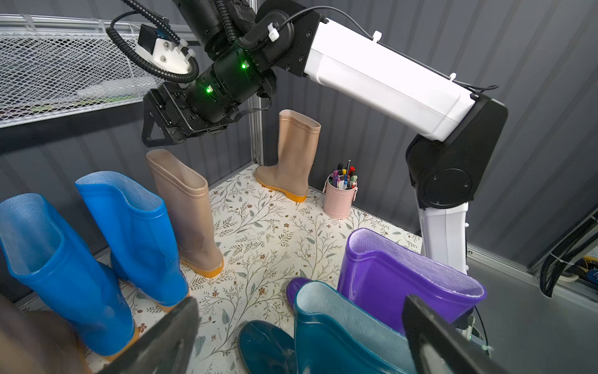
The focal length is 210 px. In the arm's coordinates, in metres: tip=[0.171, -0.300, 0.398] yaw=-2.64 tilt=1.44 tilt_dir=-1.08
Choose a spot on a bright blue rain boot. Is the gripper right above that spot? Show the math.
Bright blue rain boot: pixel (50, 261)
Where the gripper would land: below the picture
Gap right in the picture ~ -0.266 m
Gap up in the picture ~ 0.097 m
Picture right, in the arm's axes = (cos(yaw), sin(yaw)) = (cos(-2.64), sin(-2.64)) = (-0.877, -0.481)
Picture up, in the arm's axes = (-sin(yaw), cos(yaw)) = (0.481, -0.877)
Move = gap right * picture right + gap up * picture up = -0.266 * (-0.877, -0.481) + 0.097 * (0.481, -0.877) = (0.280, 0.043) m
Goal = tip + move = (0.171, -0.300) + (0.280, 0.043) = (0.451, -0.257) m
Length of the move = sqrt(0.280**2 + 0.043**2) = 0.283 m
Lined up (within 0.02 m)? 0.283 >= 0.02, so no
